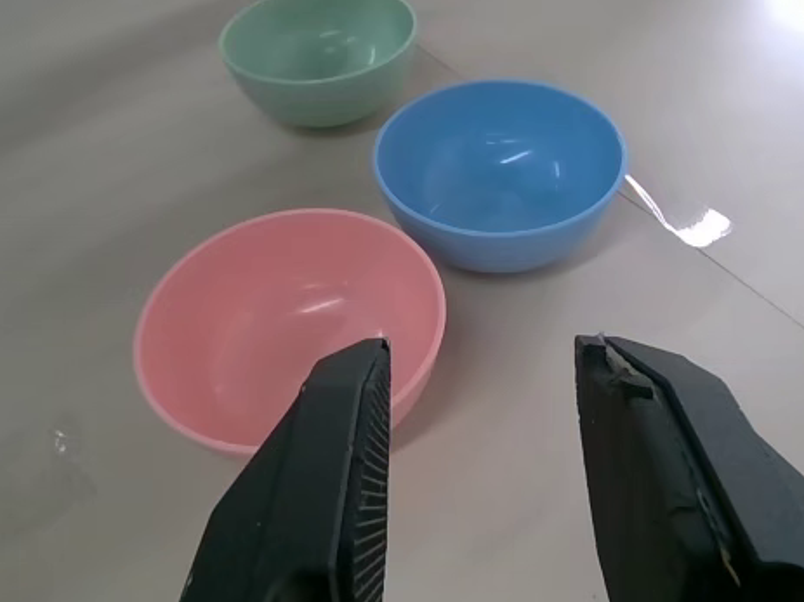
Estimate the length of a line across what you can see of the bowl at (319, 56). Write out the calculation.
Actual size ≈ 12.0 cm
Edge pixels: (223, 56), (410, 56)
Size in pixels = 410 − 223 = 187 px
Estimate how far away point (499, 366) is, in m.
0.334
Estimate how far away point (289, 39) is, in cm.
48.8
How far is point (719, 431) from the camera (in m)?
0.068
